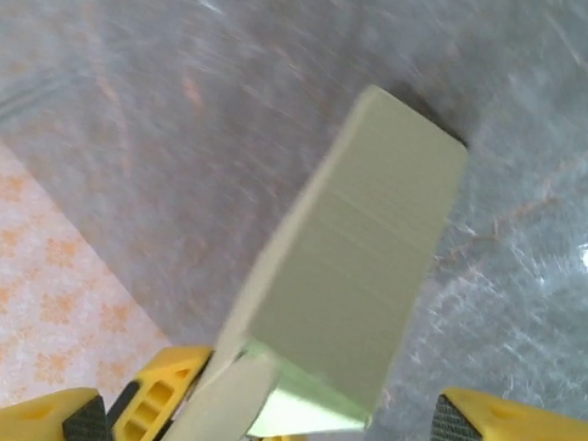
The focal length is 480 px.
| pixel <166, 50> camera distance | 26.3 centimeters |
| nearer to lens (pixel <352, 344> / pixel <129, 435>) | Pixel <352, 344> |
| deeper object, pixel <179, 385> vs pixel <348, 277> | Pixel <179, 385> |
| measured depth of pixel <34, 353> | 72.4 centimeters |
